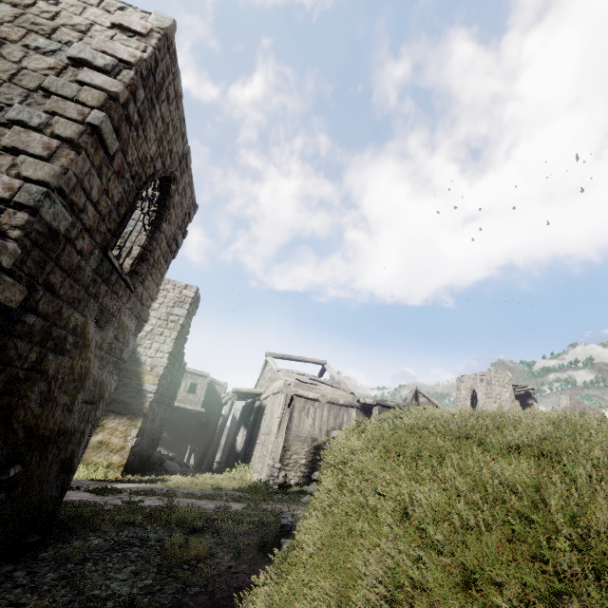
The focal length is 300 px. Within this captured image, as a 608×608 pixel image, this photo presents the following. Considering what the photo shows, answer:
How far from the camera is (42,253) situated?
460 cm

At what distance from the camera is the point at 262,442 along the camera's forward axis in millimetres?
17906

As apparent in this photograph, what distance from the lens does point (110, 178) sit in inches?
225

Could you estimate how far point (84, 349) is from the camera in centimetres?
659

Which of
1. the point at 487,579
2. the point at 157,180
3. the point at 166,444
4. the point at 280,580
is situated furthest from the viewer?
the point at 166,444

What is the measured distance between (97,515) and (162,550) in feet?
10.9

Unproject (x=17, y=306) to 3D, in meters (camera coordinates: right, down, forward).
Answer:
(-4.09, 0.03, 4.34)

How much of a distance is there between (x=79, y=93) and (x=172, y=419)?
25.8 metres

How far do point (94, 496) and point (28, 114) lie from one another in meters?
11.1

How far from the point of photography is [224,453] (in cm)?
3528

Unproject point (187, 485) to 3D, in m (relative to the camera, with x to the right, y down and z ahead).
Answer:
(-4.86, 7.60, 12.70)

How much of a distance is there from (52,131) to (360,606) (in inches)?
273

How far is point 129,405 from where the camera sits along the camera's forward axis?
14891mm

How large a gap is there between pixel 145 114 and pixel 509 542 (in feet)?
27.3

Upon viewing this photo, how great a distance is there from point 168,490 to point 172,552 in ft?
17.9

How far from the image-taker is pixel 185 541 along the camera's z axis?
7414mm

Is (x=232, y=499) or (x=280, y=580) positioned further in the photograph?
(x=232, y=499)

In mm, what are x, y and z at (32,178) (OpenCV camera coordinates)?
(-3872, -1797, 4340)

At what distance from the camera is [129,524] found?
27.7 ft

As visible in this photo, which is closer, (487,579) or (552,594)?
(552,594)

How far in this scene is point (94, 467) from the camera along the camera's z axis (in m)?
13.7

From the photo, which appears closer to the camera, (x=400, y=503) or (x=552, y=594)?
(x=552, y=594)

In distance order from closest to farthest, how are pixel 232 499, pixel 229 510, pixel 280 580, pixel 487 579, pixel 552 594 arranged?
pixel 552 594 < pixel 487 579 < pixel 280 580 < pixel 229 510 < pixel 232 499
